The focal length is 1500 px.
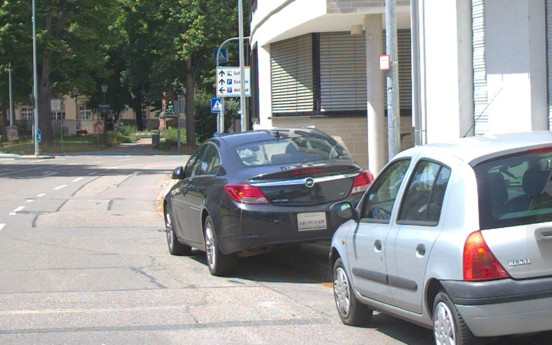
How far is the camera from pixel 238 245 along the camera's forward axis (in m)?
14.9

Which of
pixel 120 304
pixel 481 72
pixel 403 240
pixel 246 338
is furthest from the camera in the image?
pixel 481 72

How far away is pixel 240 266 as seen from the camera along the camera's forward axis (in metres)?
15.6

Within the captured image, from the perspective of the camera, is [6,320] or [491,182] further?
[6,320]

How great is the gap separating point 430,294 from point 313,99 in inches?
940

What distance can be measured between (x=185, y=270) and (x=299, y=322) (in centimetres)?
486

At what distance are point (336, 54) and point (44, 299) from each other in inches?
741

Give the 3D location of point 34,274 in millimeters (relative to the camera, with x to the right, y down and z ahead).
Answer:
(-2625, 1109, 16290)

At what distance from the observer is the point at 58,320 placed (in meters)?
12.4

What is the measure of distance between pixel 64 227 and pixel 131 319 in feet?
40.3

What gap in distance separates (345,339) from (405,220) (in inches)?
60.3

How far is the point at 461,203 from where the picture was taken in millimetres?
9360

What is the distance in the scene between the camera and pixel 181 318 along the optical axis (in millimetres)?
12468

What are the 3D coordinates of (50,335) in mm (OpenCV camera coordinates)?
(-1740, 1251, 11545)

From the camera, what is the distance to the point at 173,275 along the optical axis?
16204mm

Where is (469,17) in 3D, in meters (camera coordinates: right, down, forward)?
(2.43, -1.93, 18.77)

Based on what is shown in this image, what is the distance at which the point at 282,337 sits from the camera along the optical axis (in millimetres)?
11185

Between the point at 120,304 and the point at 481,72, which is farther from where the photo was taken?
the point at 481,72

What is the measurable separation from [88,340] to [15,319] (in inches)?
59.4

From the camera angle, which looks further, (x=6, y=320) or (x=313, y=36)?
(x=313, y=36)

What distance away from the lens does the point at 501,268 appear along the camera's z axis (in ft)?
29.1

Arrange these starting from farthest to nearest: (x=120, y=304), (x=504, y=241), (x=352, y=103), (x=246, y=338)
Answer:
(x=352, y=103), (x=120, y=304), (x=246, y=338), (x=504, y=241)

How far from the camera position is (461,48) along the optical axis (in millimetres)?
19119
